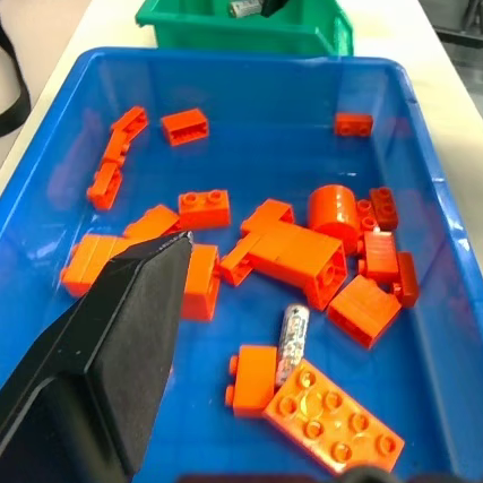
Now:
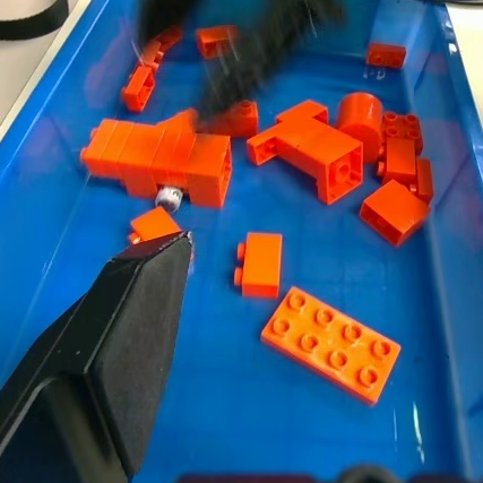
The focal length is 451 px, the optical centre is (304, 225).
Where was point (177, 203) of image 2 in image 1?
hidden
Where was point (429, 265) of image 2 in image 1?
[418, 350]
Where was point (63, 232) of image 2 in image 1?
hidden
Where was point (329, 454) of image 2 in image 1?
out of view
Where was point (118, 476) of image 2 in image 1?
on the gripper
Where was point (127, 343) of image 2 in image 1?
on the gripper
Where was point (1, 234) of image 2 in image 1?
out of view
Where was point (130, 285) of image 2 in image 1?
on the gripper
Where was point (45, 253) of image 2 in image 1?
hidden
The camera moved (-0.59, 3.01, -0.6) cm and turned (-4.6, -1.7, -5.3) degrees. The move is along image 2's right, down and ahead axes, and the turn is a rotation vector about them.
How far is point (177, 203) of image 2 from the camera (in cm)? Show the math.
In image 1: hidden, so can't triangulate
Depth ≈ 23.8 cm
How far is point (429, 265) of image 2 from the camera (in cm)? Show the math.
In image 1: (418, 350)
Lens distortion: small
With the camera's turn undone = (418, 350) rotated by (4.6, 1.7, 5.3) degrees = (420, 323)
Parallax in y = 323 − 265 = 58 px
Pixels from centre = 323 − 225 = 98 px
Depth = (focal length × move down − pixels from centre × move ahead) / parallax = (451 × 3.01 − 98 × (-0.6)) / 58 = (1357.51 − (-58.8)) / 58 = 1416.31 / 58 = 24.4 cm
